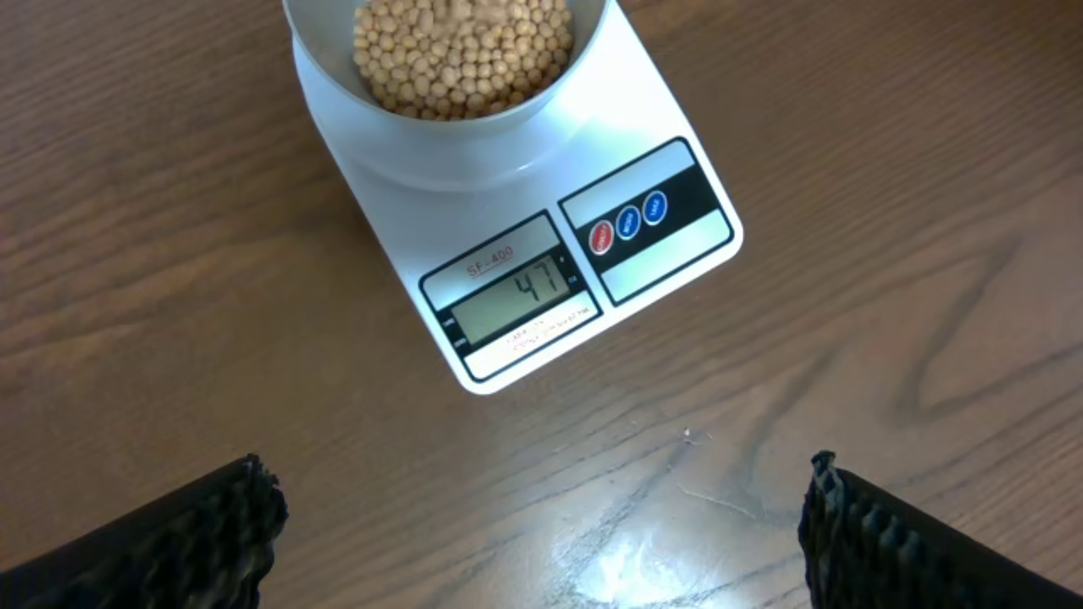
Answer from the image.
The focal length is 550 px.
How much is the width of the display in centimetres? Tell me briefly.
Maybe 1.8 centimetres.

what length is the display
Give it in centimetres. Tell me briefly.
It comes to about 5.1 centimetres.

